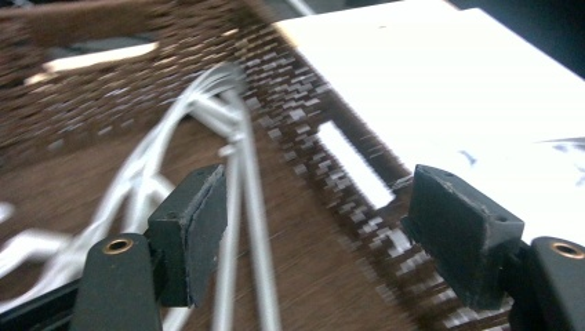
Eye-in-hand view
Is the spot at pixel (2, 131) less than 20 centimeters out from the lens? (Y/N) N
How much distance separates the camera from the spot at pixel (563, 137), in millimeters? Depth: 442 millimeters.
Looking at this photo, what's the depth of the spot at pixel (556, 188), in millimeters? That's 377 millimeters.
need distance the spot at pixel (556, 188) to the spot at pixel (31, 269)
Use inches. Best guess: 21.7 inches.
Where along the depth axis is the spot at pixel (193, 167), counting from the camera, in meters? It's about 0.282 meters away.
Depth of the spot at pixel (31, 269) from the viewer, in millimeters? I'd estimate 215 millimeters.
